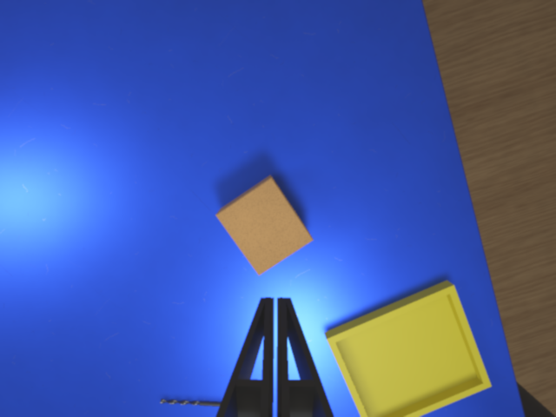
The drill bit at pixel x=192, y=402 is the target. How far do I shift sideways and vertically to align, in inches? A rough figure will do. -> left: 3 in, down: 10 in
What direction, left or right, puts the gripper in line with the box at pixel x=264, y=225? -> left
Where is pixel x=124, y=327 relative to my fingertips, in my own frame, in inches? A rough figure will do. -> left: 6 in, down: 7 in, forward: 7 in
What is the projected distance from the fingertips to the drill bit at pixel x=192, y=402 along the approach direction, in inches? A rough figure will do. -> 6 in
